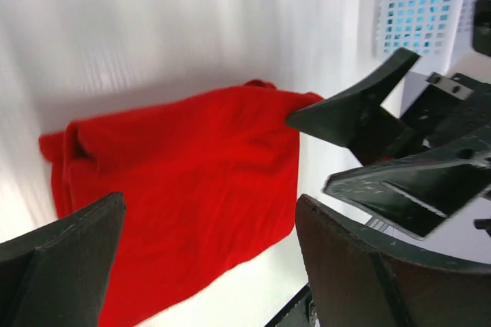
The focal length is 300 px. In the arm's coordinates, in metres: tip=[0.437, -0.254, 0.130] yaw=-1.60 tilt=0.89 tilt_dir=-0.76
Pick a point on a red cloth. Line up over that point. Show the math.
Red cloth: at (196, 154)
Where the gripper would land: (129, 166)
Error right in the image ≈ 0.062 m
Error up in the image ≈ 0.000 m
Image right, in the arm's axes = (cos(yaw), sin(yaw)) = (cos(-1.60), sin(-1.60)) = (-0.029, -1.000)
Image up, in the arm's axes = (-sin(yaw), cos(yaw)) = (1.000, -0.029)
Move = error right · image right + error up · image up = 0.062 · (-0.029, -1.000) + 0.000 · (1.000, -0.029) = (-0.002, -0.062) m
Goal = tip + move = (0.437, -0.254) + (-0.002, -0.062) = (0.435, -0.316) m
Distance to move = √((-0.002)² + (-0.062)²) = 0.062 m
Lined up to begin with (within 0.02 m)? 0.062 ≥ 0.02, so no
